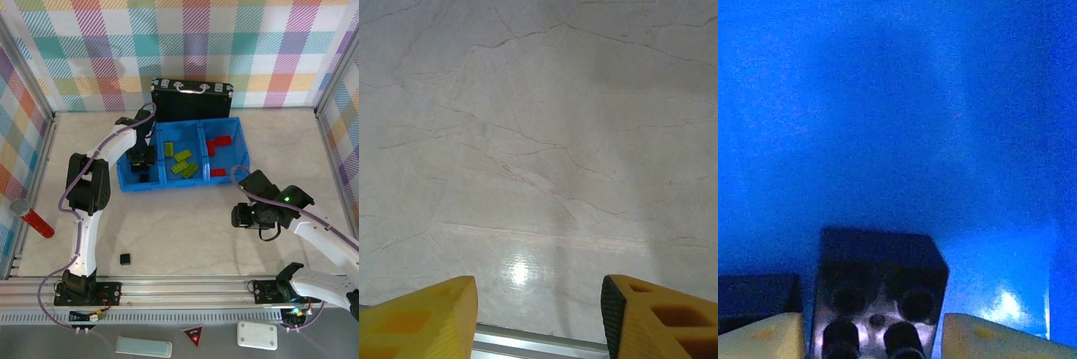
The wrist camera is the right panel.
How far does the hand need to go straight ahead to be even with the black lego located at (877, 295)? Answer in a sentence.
For the fingertips to be even with the black lego located at (877, 295), the arm must advance 0.006 m.

